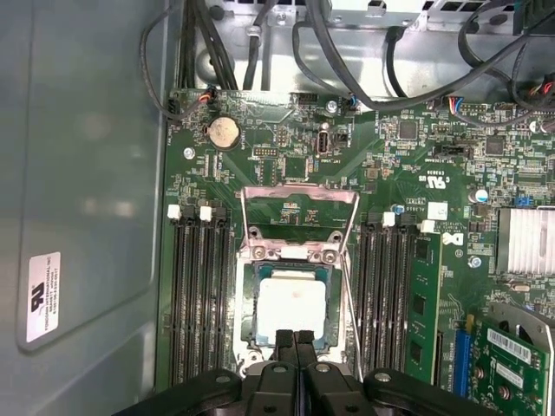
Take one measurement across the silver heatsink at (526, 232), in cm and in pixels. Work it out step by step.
Actual size ≈ 4.0 cm
Edge pixels: (525, 272), (527, 210)
Size in the image = √((527 - 525)² + (272 - 210)²) = 62 px
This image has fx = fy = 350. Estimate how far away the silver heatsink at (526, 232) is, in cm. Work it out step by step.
Distance from the camera = focal length · actual size / size in the image = 350 · 4.0 / 62 = 22.6 cm
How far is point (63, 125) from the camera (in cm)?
13.1
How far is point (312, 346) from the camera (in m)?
0.140
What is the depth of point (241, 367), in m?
0.228
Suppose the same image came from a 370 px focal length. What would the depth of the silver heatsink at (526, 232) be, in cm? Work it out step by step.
Distance from the camera = focal length · actual size / size in the image = 370 · 4.0 / 62 = 23.9 cm
